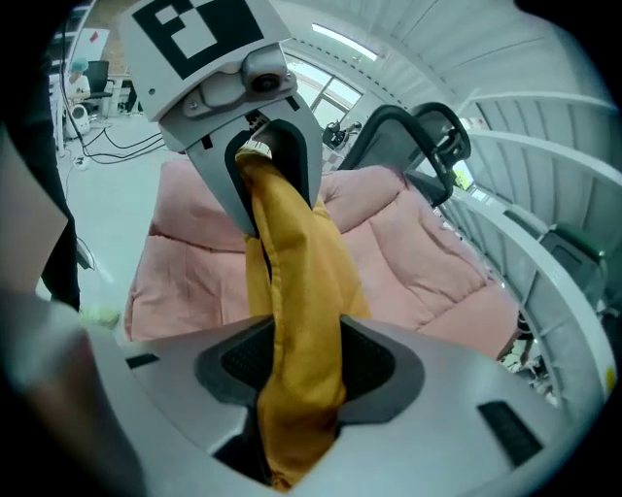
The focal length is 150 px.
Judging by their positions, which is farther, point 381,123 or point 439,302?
point 381,123

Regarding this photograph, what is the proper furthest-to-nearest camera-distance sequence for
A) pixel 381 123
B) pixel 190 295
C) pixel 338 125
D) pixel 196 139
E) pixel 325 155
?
pixel 338 125
pixel 325 155
pixel 381 123
pixel 190 295
pixel 196 139

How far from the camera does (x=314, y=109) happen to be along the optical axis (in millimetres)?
3105

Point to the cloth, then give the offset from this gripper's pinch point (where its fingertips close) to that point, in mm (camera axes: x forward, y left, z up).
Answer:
(296,290), offset (-13, 3, 23)

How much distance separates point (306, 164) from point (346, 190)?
32.4cm

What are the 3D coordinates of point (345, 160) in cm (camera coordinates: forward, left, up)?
(47.3, -11.8, 30.1)

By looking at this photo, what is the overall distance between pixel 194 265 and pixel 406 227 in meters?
0.544

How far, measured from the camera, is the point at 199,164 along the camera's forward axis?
0.078 m

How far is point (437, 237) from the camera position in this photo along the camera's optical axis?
327 millimetres

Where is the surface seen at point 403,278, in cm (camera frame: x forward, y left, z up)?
(36.3, -25.3, -9.1)

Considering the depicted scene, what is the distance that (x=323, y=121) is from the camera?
3.298 m

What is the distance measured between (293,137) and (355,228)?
38.3cm

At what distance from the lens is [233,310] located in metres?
0.277

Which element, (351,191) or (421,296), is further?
(351,191)

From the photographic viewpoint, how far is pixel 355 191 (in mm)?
417

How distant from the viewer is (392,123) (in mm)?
337

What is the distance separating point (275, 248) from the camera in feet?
0.352

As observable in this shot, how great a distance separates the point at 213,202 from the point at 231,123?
0.742ft
